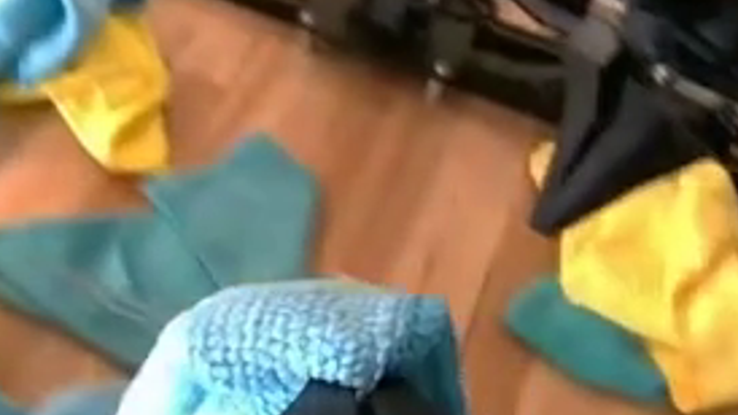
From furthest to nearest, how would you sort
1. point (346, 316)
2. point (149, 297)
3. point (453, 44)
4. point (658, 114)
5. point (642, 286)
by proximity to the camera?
point (453, 44), point (642, 286), point (149, 297), point (658, 114), point (346, 316)

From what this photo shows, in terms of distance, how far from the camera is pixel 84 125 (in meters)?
0.564

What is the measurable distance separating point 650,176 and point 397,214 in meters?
0.229

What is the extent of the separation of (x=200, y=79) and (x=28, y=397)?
10.70 inches

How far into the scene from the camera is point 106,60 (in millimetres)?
577

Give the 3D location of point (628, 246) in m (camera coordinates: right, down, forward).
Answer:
(0.157, 0.025, 0.552)

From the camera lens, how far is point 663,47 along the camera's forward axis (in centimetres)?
36.7

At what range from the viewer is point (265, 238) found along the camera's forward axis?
53.7 centimetres

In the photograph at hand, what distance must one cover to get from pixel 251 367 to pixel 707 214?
0.511 meters

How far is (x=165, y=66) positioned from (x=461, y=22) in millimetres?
220

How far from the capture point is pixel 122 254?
491 mm

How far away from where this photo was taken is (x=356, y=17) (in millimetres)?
662

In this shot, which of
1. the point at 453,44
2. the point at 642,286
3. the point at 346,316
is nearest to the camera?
the point at 346,316

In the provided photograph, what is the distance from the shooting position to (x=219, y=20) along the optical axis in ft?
2.214

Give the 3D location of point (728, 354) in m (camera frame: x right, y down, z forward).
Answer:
(0.205, 0.085, 0.518)

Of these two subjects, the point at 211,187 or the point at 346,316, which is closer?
the point at 346,316

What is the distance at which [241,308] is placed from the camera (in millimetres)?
116

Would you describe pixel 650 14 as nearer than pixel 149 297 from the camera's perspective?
Yes

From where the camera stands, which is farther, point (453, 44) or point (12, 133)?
point (453, 44)

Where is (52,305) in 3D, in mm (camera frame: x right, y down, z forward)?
(-177, 55, 469)

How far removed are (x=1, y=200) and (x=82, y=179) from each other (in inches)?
2.05

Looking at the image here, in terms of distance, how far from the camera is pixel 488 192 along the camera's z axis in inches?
24.25

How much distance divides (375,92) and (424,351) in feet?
1.837
